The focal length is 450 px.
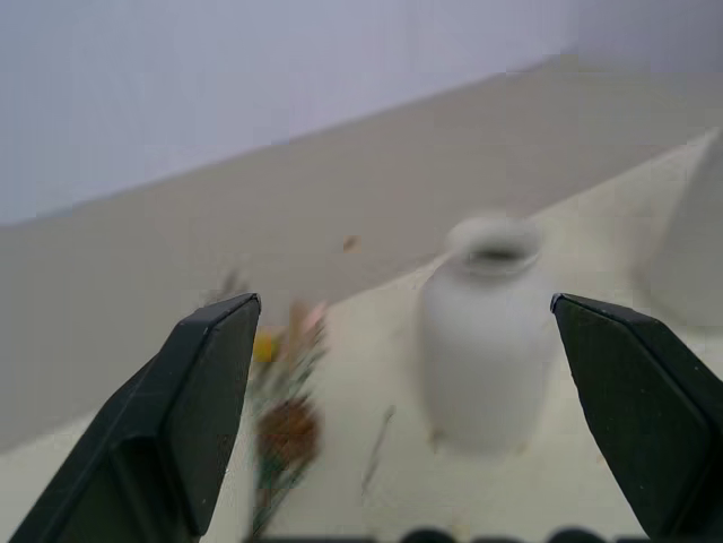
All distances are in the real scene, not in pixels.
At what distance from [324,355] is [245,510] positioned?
12.5 centimetres

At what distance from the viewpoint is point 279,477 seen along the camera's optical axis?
0.28 meters

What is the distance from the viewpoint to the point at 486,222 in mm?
234

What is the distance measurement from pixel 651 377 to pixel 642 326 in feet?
0.04

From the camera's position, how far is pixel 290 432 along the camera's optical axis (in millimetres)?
280

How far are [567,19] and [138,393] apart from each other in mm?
1043

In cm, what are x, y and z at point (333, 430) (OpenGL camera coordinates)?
(-1.9, -10.7, -30.6)

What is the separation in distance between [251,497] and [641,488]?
25.6 cm

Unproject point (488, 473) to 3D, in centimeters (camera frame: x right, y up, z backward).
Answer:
(7.9, -12.3, -27.4)

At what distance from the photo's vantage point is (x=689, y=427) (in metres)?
0.06

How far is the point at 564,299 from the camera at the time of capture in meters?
0.10

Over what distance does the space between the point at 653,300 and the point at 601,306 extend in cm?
30.0

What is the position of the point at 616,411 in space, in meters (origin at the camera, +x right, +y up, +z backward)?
(0.046, -0.025, -0.080)

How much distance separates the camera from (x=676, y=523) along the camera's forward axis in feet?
0.21

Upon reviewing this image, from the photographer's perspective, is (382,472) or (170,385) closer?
(170,385)

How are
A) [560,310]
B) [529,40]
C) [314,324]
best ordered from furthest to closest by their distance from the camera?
[529,40] > [314,324] > [560,310]

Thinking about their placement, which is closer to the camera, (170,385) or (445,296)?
(170,385)

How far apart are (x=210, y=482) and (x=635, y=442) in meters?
0.07

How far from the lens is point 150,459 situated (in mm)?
60

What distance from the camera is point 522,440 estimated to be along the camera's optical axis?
0.930ft

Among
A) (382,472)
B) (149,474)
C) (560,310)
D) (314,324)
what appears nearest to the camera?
(149,474)

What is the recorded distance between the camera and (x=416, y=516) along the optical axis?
25.9 cm

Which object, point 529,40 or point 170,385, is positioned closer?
point 170,385
